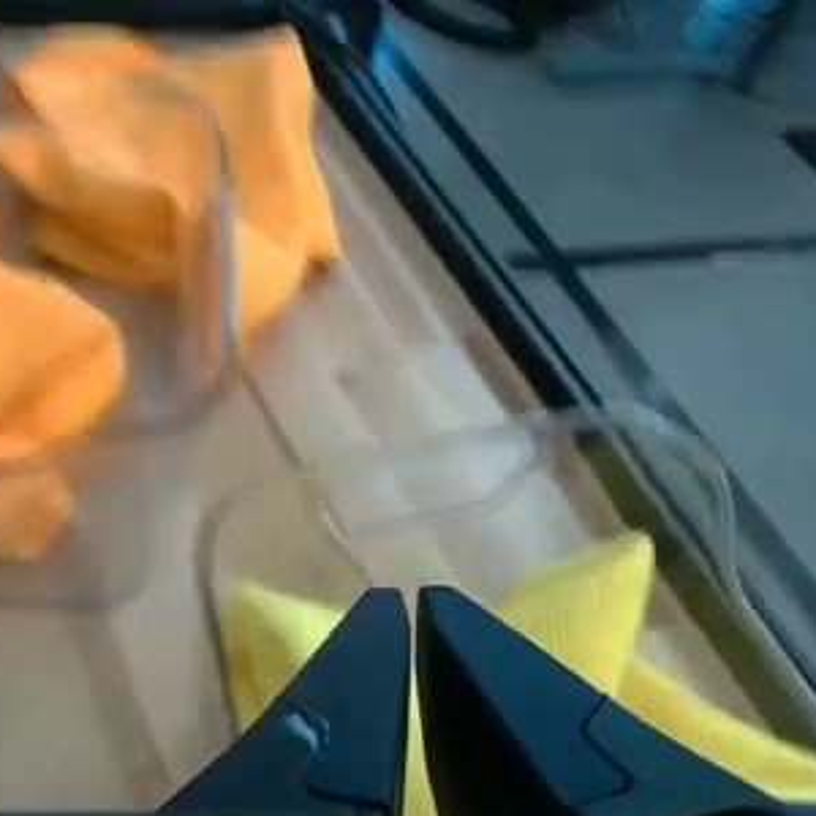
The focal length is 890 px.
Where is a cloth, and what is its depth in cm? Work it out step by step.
Pixel: (112, 150)
Edge pixels: (14, 182), (322, 182)
Size in pixels = 322 - 14 = 308 px
Actual size ≈ 14.9 cm
Depth = focal length * actual size / size in pixels = 890 * 14.9 / 308 = 43.1 cm
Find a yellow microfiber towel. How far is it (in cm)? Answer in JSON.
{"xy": [578, 607], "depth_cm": 25.1}
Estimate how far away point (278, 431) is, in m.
0.385
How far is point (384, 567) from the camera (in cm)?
35.6
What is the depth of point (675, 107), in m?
2.616
